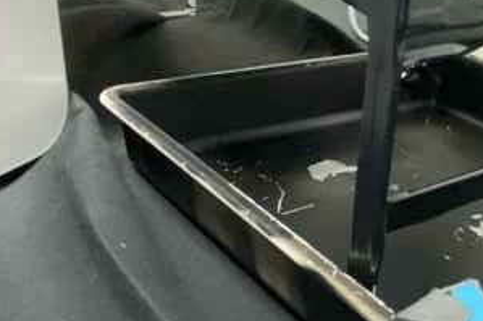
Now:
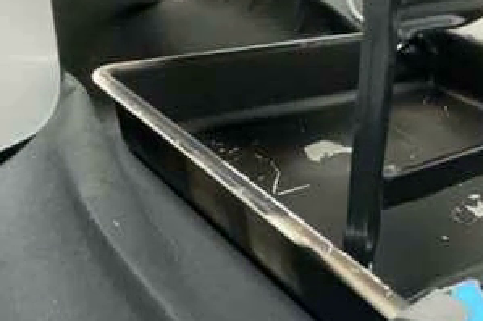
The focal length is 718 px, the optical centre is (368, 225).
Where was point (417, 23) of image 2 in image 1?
[420, 52]
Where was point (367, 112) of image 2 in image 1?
[371, 137]
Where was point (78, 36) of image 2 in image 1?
[86, 57]
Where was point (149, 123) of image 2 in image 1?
[155, 144]
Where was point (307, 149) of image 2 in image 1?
[311, 168]
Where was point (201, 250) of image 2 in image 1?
[206, 271]
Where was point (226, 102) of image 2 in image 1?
[231, 122]
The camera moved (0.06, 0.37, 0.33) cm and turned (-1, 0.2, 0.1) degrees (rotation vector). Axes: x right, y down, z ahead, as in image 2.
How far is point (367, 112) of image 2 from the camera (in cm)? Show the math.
Match in image 1: (371, 137)
Lens distortion: small
Without the rotation = (371, 137) rotated by (1, -0.2, -0.1) degrees = (368, 124)
Shift in y = 124 - 112 = 12 px
Pixels from centre = 124 - 225 = -101 px
Depth = (focal length * move down - pixels from centre * move ahead) / shift = (718 * 0.37 - (-101) * 0.33) / 12 = (265.66 - (-33.33)) / 12 = 298.99 / 12 = 24.9 cm
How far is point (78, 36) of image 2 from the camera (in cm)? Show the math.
Match in image 1: (86, 57)
Lens distortion: small
Without the rotation = (86, 57) rotated by (1, -0.2, -0.1) degrees = (82, 44)
Shift in y = 44 - 36 = 8 px, too small to triangulate
Depth ~ 55.8 cm
